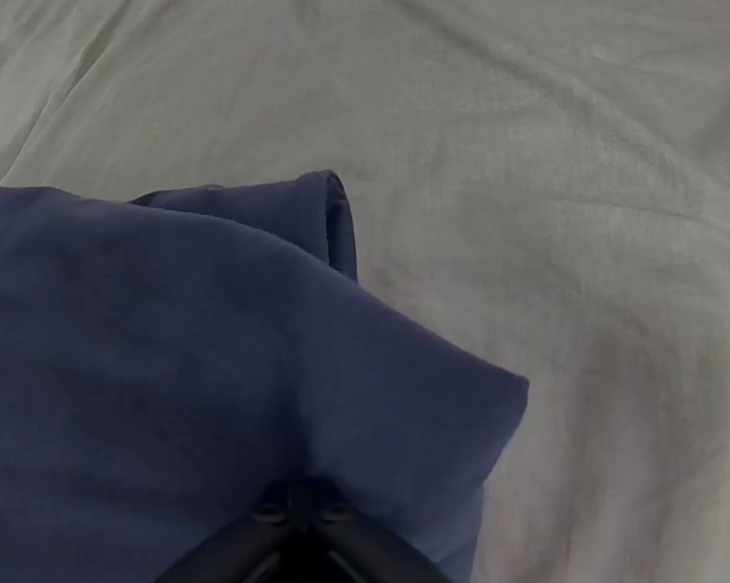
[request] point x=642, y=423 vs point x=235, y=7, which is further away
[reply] point x=235, y=7
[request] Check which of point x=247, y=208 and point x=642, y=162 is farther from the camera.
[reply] point x=642, y=162
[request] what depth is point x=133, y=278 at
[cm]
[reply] ~10.5 cm
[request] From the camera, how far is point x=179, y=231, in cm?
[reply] ~10.5 cm
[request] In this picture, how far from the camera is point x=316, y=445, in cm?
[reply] ~9.8 cm
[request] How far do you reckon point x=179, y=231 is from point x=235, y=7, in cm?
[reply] ~20.4 cm
